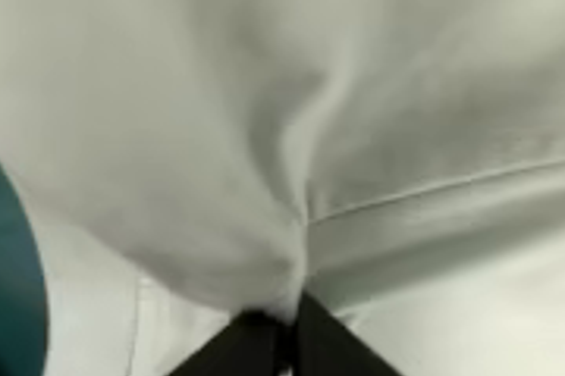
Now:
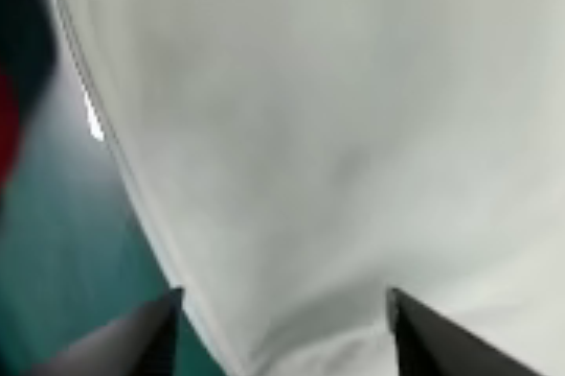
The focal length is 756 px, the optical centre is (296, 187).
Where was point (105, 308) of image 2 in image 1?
out of view
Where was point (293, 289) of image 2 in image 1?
out of view
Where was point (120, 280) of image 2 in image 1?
out of view
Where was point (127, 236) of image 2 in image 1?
out of view
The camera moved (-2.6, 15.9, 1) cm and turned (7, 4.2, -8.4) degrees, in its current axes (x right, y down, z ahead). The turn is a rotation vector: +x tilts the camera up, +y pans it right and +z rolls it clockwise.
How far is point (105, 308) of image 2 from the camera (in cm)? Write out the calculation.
Same point in image 1: out of view, so can't triangulate
Estimated depth ≈ 29.4 cm
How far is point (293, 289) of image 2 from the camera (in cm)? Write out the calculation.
Same point in image 1: out of view, so can't triangulate
Estimated depth ≈ 29.3 cm
